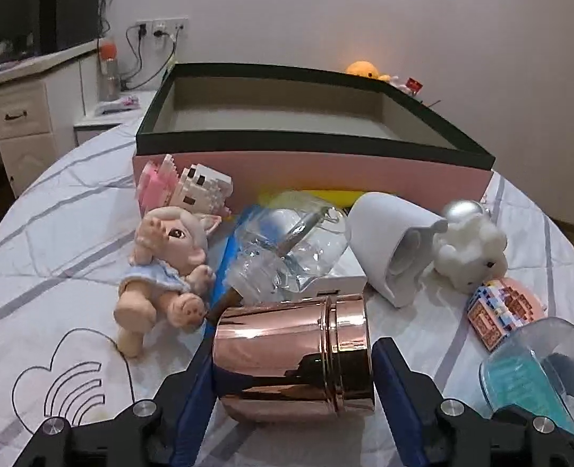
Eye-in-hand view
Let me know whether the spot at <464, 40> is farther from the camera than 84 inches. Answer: No.
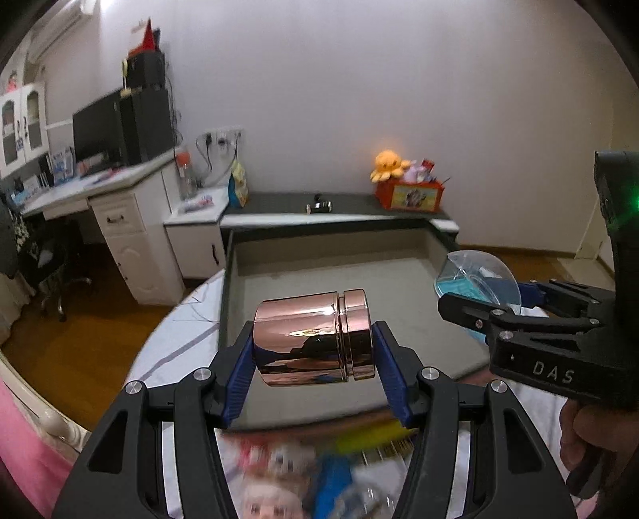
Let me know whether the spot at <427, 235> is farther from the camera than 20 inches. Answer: No.
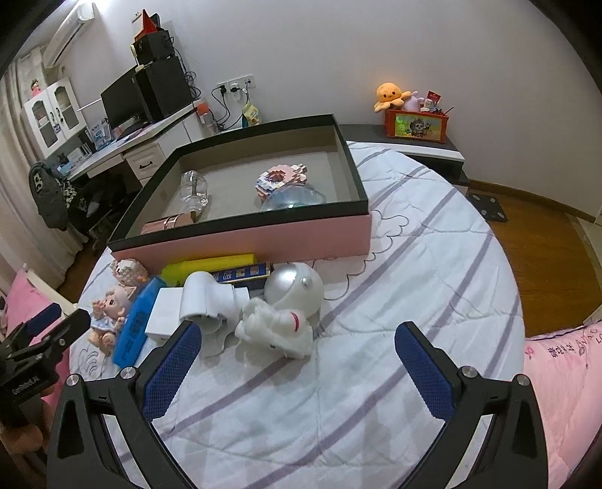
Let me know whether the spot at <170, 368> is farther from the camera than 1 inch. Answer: Yes.
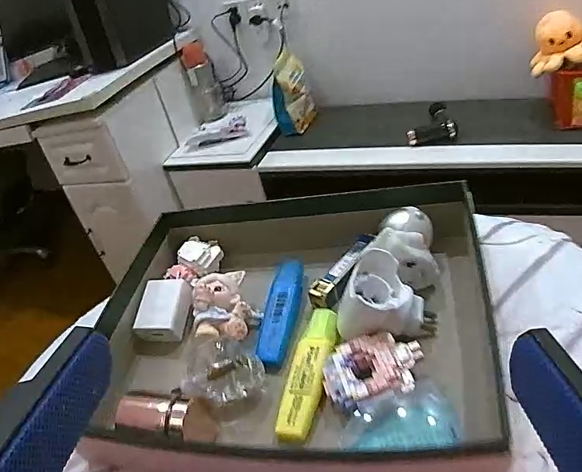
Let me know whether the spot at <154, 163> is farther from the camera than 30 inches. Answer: Yes.
